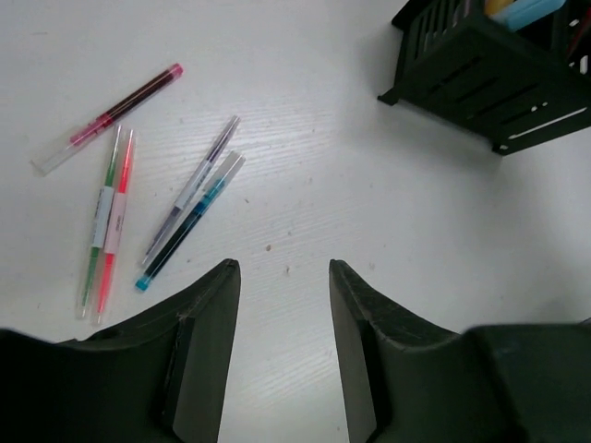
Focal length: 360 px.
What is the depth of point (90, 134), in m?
0.28
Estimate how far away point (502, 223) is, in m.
0.43
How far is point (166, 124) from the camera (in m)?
0.31
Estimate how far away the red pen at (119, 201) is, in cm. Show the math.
Actual span ≈ 15.6 cm
Edges: (96, 323), (133, 131)
Span in pixels = √((133 - 96)² + (323 - 131)²) = 196 px
Distance from the camera = focal length · actual span / span in pixels = 360 · 15.6 / 196 = 28.7 cm
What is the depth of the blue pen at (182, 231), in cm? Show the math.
Actual span ≈ 14.2 cm
Edges: (140, 290), (239, 154)
Span in pixels = √((239 - 140)² + (290 - 154)²) = 168 px
Distance from the camera = focal length · actual span / span in pixels = 360 · 14.2 / 168 = 30.4 cm
